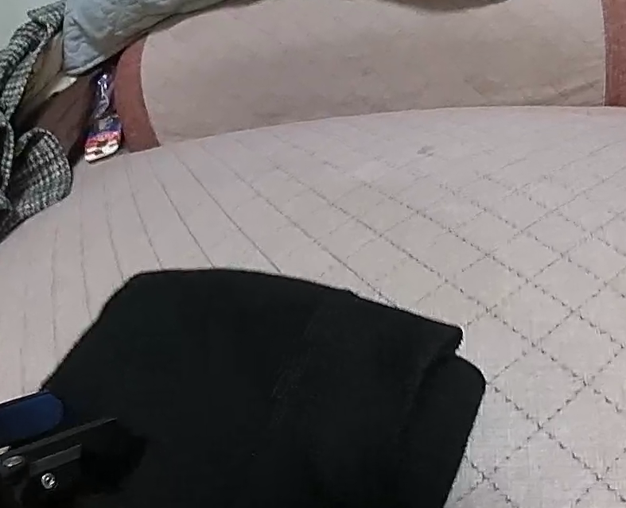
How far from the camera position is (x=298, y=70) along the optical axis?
0.55 m

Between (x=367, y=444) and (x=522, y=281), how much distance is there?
0.13 meters

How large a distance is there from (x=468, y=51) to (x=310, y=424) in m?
0.45

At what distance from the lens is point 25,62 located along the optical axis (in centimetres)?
56.3

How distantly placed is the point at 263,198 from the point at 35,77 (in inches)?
18.74

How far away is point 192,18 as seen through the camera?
21.90 inches

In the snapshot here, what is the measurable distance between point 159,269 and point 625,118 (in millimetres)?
461

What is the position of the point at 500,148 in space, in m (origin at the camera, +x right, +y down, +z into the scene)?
(0.152, -0.096, 0.388)

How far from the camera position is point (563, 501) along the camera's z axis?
13.9cm

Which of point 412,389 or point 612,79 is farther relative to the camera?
point 612,79

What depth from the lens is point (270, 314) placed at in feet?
0.78

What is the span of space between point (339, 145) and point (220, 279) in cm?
20.4

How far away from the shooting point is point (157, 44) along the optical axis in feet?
1.90

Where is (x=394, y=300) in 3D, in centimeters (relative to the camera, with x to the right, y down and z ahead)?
(4.3, 2.4, 26.1)

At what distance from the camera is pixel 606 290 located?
0.742 feet

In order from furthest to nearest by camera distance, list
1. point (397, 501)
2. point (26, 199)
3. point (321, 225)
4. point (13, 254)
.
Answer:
point (26, 199) > point (13, 254) > point (321, 225) > point (397, 501)

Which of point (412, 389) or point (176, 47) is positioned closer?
point (412, 389)

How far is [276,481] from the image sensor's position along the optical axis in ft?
0.54

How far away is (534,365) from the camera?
0.641ft

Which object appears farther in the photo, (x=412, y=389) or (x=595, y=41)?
(x=595, y=41)

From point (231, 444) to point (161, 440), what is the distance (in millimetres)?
35

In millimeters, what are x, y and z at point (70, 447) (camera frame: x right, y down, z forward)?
(-94, 66, 160)

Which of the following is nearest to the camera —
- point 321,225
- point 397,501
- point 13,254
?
point 397,501
